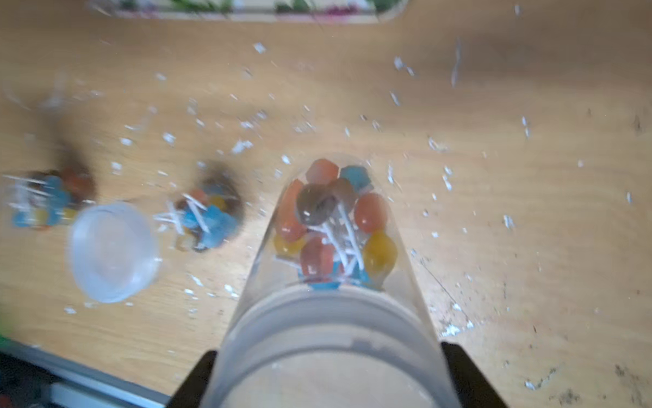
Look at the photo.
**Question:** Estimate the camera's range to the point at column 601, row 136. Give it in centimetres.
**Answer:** ~24.1 cm.

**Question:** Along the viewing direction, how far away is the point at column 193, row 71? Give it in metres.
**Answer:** ~0.318 m.

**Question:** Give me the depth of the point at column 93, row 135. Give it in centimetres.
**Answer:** ~36.1 cm.

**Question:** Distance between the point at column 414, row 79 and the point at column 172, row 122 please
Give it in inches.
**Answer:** ~8.7 in.

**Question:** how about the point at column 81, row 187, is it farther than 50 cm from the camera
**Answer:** No.

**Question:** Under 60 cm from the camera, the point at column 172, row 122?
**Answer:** Yes.

